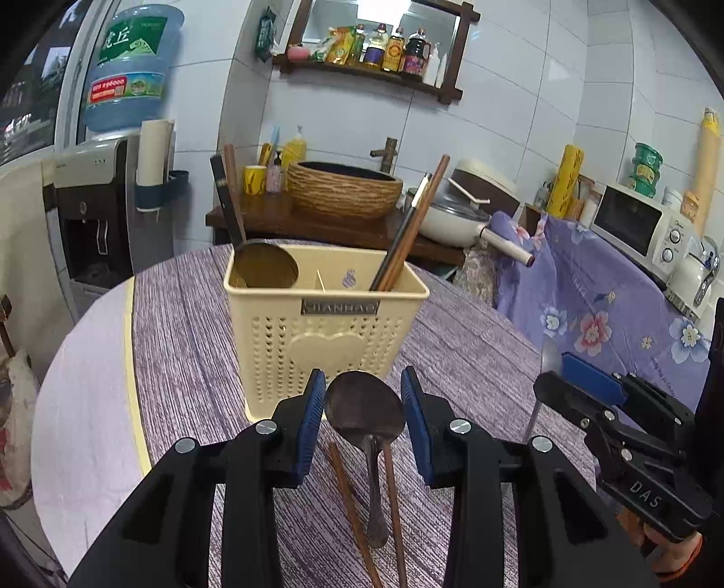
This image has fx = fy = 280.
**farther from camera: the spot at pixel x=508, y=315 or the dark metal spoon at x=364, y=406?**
the spot at pixel x=508, y=315

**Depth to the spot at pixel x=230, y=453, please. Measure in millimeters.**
approx. 65 mm

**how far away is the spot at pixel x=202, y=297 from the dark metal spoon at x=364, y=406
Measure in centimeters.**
approx. 35.3 cm

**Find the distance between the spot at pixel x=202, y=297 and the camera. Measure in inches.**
approx. 14.5 in

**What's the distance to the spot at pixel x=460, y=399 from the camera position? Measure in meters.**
approx. 0.317 m

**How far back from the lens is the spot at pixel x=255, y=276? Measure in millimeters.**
approx. 171 mm

